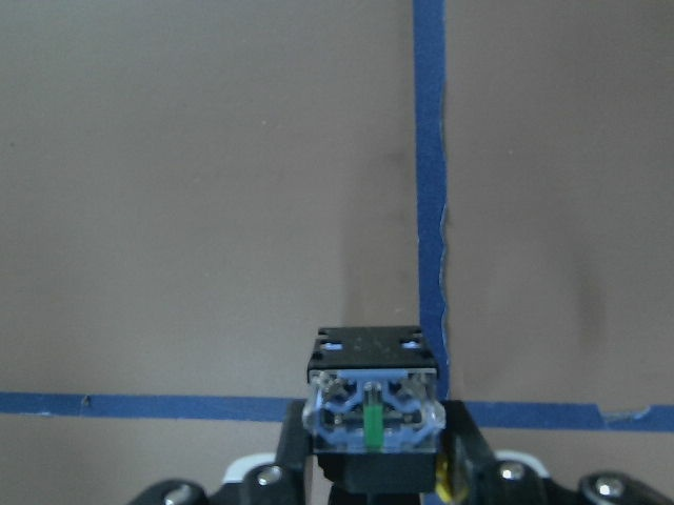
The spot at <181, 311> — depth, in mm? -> 185 mm
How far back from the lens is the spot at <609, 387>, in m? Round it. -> 0.16 m
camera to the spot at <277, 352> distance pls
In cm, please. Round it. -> 18 cm
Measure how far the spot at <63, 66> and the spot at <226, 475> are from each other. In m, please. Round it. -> 0.16 m
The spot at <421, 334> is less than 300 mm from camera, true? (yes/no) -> Yes
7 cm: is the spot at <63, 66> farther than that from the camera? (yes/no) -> Yes
